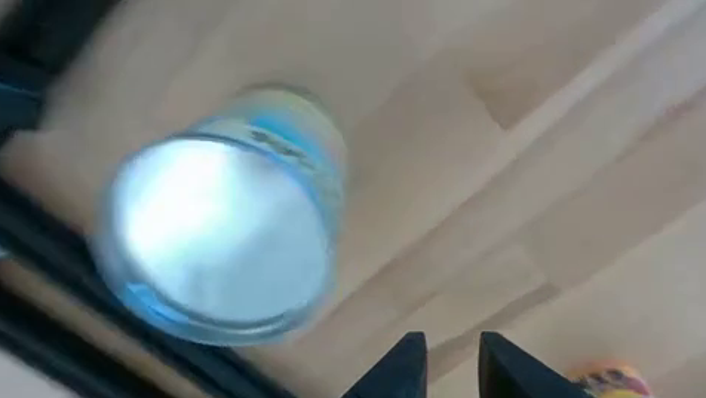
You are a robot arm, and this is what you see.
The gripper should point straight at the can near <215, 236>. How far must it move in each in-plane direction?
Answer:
6.5 cm to the left, 1.7 cm up
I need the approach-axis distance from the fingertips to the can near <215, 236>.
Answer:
3.5 cm
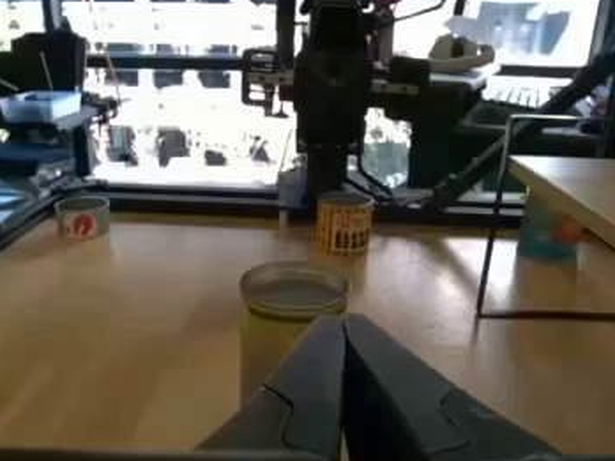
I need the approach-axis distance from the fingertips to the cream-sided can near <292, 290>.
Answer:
21.2 cm
